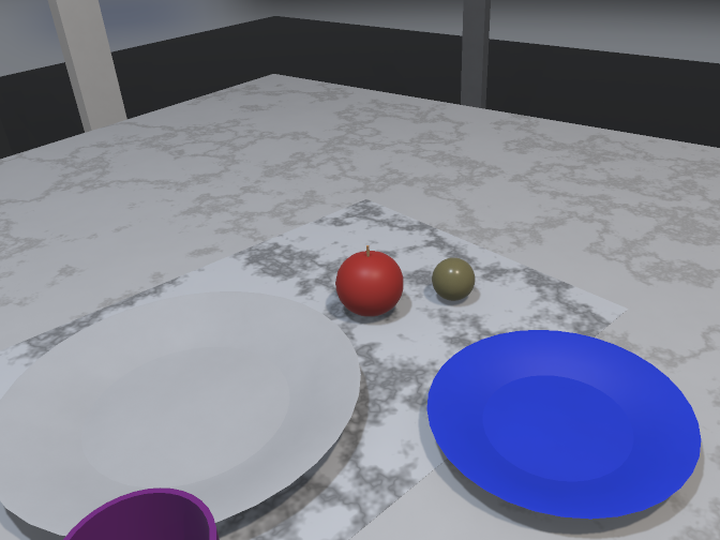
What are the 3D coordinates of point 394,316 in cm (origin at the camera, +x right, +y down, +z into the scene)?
(3.1, 4.2, 57.7)

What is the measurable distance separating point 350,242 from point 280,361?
0.214 meters

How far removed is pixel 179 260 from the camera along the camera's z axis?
2.255 feet

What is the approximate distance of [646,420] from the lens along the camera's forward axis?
0.436m

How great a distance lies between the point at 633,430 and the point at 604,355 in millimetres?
71

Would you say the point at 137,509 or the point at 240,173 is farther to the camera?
the point at 240,173

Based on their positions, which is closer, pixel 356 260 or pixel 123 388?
pixel 123 388

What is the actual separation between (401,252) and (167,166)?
41.8cm

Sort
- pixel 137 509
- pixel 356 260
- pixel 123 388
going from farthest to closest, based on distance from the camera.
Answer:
pixel 356 260, pixel 123 388, pixel 137 509

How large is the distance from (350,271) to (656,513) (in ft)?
0.964

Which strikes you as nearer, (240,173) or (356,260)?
(356,260)

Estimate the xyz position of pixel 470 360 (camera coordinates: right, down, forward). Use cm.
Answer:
(8.6, 7.0, 49.3)

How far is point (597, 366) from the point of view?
0.485 meters

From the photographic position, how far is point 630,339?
1.736 feet

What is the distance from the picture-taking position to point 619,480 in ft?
1.293

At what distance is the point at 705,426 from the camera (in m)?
0.439

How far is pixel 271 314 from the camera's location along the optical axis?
560 mm

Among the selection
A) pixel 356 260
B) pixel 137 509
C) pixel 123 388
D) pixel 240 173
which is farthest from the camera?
pixel 240 173

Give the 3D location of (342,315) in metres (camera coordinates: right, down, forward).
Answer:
(-0.016, 0.041, 0.583)

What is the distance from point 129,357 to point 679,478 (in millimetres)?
415

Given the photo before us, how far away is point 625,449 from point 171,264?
1.548ft

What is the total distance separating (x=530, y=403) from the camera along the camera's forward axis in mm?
465

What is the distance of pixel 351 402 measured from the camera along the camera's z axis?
1.471 feet
